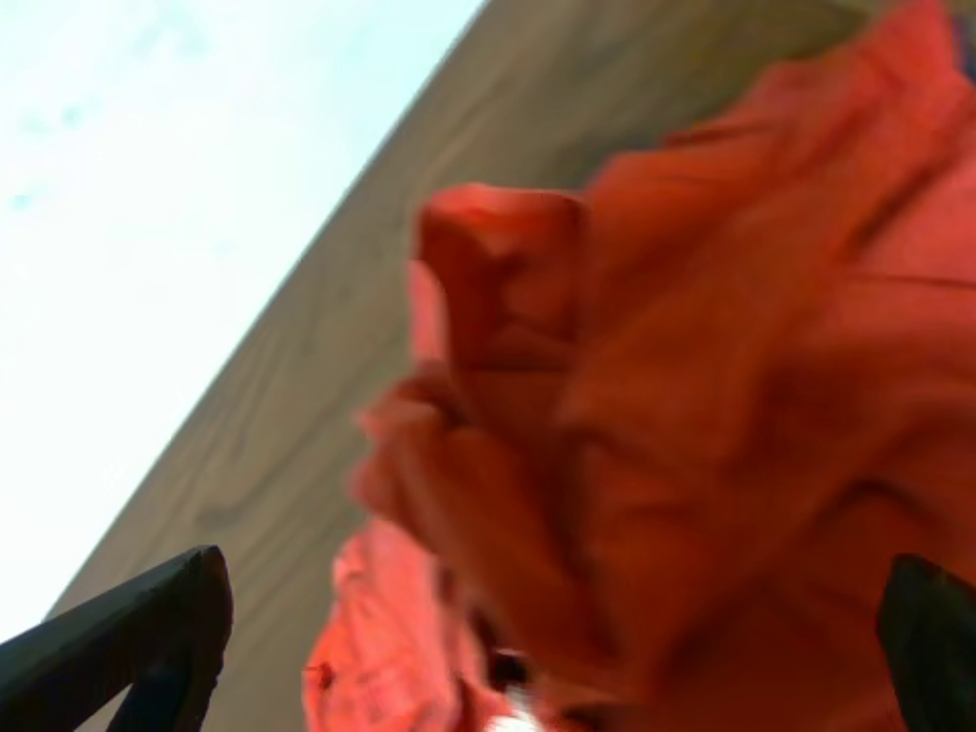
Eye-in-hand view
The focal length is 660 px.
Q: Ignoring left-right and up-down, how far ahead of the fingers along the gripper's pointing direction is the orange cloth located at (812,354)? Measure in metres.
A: 0.036 metres or so.
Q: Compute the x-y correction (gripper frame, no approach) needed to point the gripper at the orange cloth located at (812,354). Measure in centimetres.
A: It's 4.6 centimetres right and 2.4 centimetres up in the gripper's frame.
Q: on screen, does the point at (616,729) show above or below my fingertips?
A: The point at (616,729) appears below the fingertips in the image.
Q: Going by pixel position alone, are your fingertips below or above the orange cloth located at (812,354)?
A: In the camera image, the fingertips are below the orange cloth located at (812,354).
